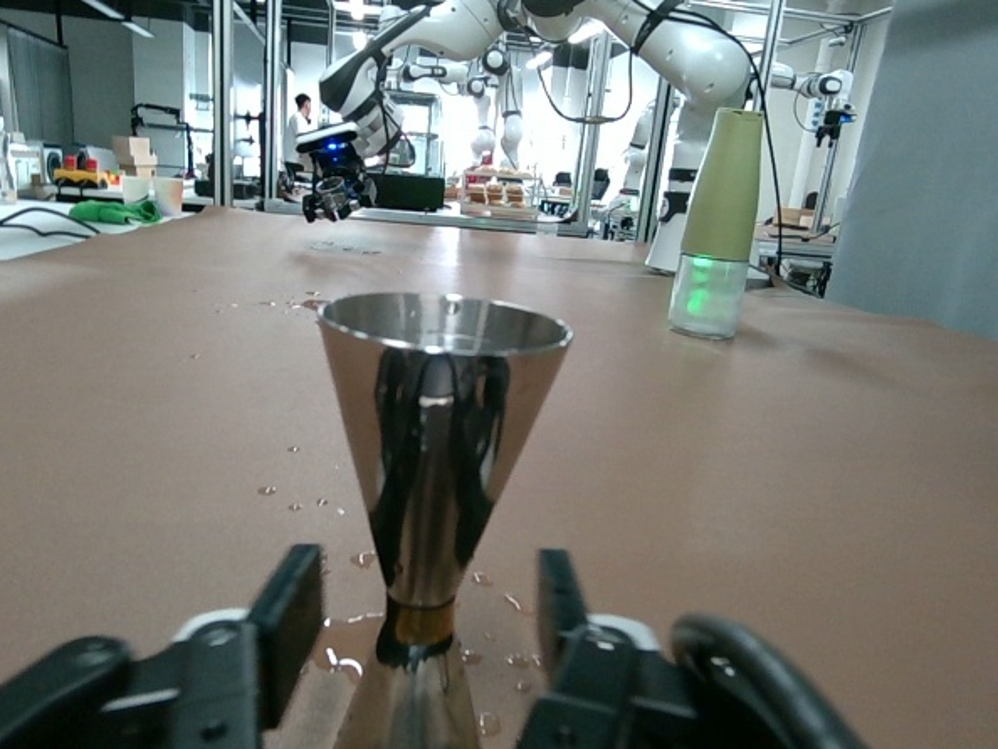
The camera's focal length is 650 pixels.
If I want the fingers aimed exactly at the jigger at (x=442, y=378), how do I shift them without going forward in centimeters?
=> 0.6 cm to the right, 6.3 cm up.
